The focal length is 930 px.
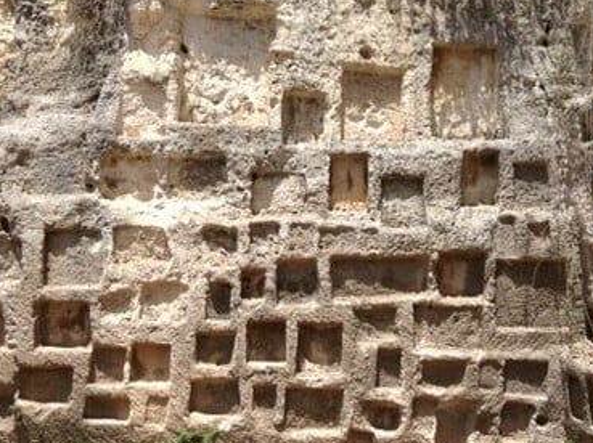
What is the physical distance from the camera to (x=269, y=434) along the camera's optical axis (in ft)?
22.5

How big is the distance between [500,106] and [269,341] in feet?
8.51

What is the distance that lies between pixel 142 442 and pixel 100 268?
131 cm

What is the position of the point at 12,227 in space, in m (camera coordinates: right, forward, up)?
(-2.10, 6.97, -0.04)

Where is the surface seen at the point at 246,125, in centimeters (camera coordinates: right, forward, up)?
(-38, 722, 74)

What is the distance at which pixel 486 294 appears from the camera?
6959 mm

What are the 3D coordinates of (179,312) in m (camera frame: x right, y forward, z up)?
(-0.87, 6.99, -0.68)

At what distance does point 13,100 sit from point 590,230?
15.0 ft

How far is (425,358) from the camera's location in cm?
688

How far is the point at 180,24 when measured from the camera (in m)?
7.33

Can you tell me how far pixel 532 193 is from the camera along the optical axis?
23.2 feet

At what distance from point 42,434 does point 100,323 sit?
2.93 ft

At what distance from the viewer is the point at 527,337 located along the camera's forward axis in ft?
22.7

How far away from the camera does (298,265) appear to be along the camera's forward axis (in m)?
7.03

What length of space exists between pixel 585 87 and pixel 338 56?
1896 millimetres

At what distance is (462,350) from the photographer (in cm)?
694

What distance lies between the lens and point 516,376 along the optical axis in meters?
6.95

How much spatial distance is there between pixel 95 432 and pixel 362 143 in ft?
9.61
